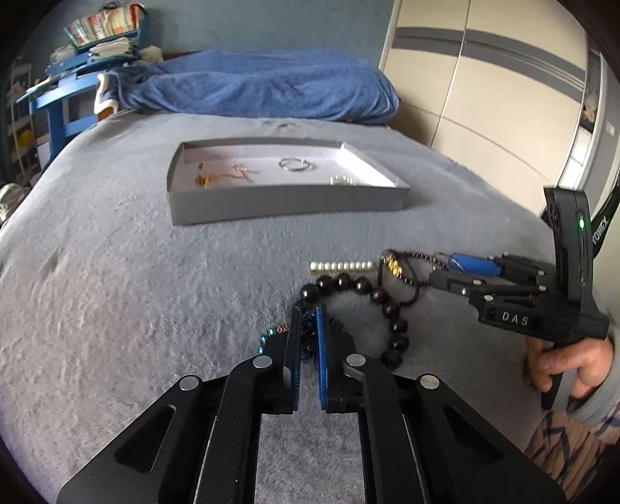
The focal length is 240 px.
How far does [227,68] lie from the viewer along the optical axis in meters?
0.822

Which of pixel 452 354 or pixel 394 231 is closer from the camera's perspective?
pixel 452 354

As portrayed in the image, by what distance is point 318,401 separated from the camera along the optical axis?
11.3 cm

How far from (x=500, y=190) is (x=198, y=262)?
4.821 feet

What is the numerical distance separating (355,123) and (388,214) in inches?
34.96

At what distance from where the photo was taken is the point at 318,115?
2.930 ft

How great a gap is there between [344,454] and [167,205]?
275 millimetres

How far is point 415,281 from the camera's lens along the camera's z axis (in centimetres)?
19.7

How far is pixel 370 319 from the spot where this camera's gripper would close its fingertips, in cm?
5.6

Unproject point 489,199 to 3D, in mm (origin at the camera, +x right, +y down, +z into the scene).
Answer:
(483, -151, 496)

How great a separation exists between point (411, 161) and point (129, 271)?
682 millimetres

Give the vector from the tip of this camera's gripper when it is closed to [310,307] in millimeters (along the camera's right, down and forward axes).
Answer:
(1, 0, 28)

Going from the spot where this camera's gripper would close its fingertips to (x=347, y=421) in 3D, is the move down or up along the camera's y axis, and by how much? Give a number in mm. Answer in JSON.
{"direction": "down", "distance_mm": 53}

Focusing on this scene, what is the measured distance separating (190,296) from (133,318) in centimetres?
4.6

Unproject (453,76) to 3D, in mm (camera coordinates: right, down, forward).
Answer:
(951, -1191, 1020)

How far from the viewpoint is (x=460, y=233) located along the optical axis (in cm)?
30.4

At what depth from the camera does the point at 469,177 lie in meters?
0.610

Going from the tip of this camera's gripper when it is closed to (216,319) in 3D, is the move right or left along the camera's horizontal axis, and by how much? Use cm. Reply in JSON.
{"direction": "left", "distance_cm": 6.0}

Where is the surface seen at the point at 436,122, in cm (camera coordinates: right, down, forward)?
(87.6, -92.0, 129.0)

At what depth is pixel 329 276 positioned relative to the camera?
0.180 m

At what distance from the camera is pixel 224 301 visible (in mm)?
154

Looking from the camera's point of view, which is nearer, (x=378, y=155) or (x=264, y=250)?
(x=264, y=250)

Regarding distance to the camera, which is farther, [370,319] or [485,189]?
[485,189]

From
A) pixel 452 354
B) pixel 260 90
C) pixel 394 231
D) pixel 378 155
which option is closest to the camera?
pixel 452 354

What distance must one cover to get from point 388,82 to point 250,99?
70.3 centimetres

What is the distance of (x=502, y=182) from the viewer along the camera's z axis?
96.8 cm

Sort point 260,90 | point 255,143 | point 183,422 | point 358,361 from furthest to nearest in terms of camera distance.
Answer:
point 260,90
point 255,143
point 358,361
point 183,422
